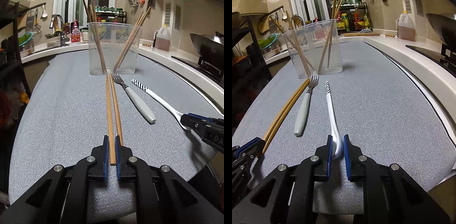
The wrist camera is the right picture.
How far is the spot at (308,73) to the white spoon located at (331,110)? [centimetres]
17.8cm
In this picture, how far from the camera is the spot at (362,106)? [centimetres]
17.6cm
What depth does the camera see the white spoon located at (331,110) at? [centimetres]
17.1cm
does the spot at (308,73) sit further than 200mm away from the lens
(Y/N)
Y
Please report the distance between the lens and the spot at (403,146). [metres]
0.115m
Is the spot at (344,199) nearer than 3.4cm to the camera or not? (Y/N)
N
